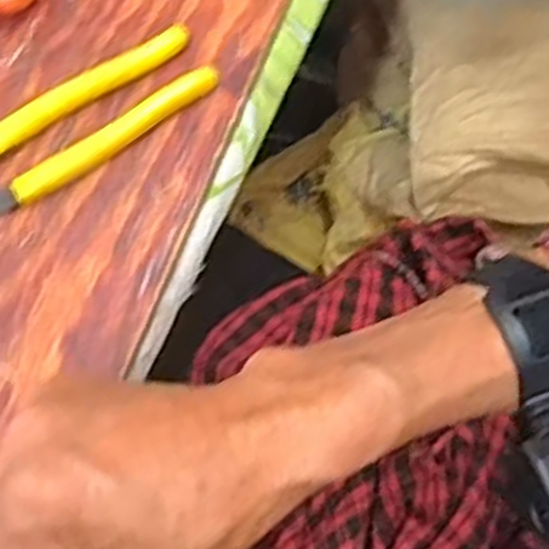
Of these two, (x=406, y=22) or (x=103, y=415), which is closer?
(x=103, y=415)

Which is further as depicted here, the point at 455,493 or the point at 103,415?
the point at 455,493

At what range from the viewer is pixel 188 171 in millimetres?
404

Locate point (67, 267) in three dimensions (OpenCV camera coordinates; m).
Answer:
(-0.094, -0.003, 0.389)

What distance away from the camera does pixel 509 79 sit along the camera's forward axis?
2.779 feet

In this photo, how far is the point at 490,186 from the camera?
0.844m

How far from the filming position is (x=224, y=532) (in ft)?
0.952

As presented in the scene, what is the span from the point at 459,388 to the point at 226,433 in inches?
3.23

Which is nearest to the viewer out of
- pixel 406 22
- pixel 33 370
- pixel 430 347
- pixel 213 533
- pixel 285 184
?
pixel 213 533

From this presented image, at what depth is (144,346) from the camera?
15.81 inches

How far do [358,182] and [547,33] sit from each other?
0.245 metres

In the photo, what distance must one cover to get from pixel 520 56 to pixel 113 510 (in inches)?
28.58

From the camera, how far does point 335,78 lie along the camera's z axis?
1.186 meters

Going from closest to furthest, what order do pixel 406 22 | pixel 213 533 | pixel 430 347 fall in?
1. pixel 213 533
2. pixel 430 347
3. pixel 406 22

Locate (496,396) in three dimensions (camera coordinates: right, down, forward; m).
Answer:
(0.077, 0.042, 0.314)

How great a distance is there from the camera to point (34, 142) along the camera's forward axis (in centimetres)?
39.7

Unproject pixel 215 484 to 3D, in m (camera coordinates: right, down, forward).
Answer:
(-0.020, 0.067, 0.289)

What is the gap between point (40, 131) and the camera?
1.303ft

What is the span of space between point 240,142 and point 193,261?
2.51 inches

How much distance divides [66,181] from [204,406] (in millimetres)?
143

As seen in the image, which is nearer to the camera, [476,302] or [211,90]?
[476,302]

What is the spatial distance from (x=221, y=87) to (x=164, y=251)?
0.084 m

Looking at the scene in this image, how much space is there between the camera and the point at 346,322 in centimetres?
51.9
